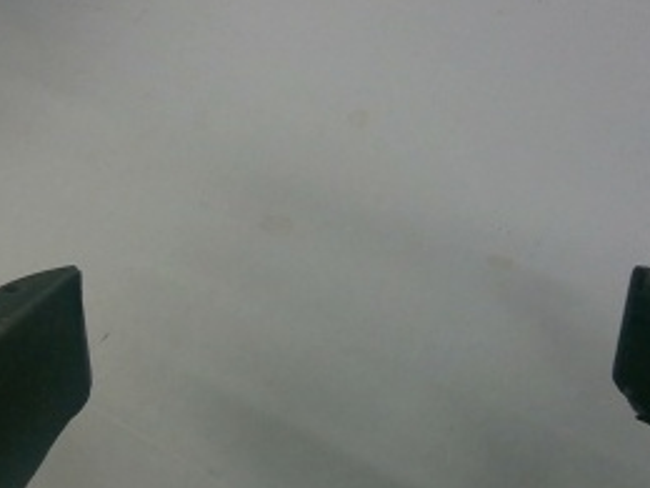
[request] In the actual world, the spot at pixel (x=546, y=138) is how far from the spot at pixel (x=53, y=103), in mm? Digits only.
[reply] 154
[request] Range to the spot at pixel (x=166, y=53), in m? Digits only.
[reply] 0.183
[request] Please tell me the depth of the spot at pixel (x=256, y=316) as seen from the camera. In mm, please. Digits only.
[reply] 135
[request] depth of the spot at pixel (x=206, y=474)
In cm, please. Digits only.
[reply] 11.8
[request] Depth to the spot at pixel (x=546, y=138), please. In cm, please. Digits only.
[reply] 16.0
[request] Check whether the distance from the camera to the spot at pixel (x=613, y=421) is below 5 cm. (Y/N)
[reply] N.
